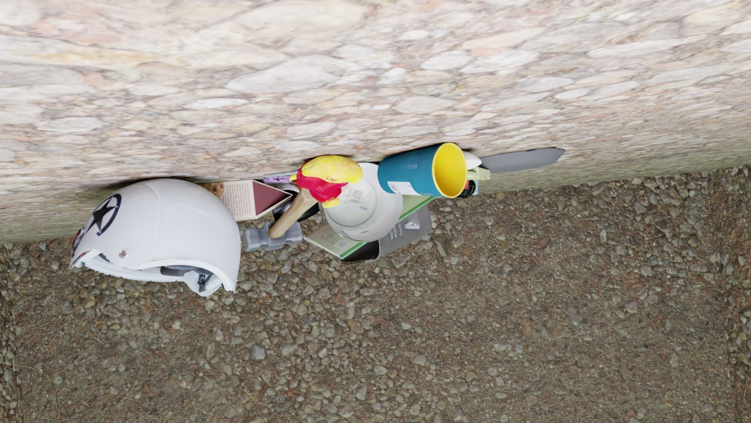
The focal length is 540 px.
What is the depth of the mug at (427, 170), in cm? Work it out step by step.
Endpoints: (377, 170), (467, 170)
Real span ≈ 13.3 cm
Span in the image = 467 - 377 = 90 px
Distance = focal length × real span / span in the image = 540 × 13.3 / 90 = 79.8 cm
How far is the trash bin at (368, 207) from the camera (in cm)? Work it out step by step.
Endpoints: (378, 166), (330, 225)
Real span ≈ 13.8 cm
Span in the image = √((378 - 330)² + (225 - 166)²) = 76 px
Distance = focal length × real span / span in the image = 540 × 13.8 / 76 = 98.1 cm
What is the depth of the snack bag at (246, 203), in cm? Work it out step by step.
Endpoints: (201, 185), (291, 196)
Real span ≈ 17.1 cm
Span in the image = √((291 - 201)² + (196 - 185)²) = 91 px
Distance = focal length × real span / span in the image = 540 × 17.1 / 91 = 101.5 cm
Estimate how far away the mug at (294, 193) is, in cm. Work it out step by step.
Endpoints: (272, 210), (319, 210)
Real span ≈ 10.4 cm
Span in the image = 319 - 272 = 47 px
Distance = focal length × real span / span in the image = 540 × 10.4 / 47 = 119.5 cm
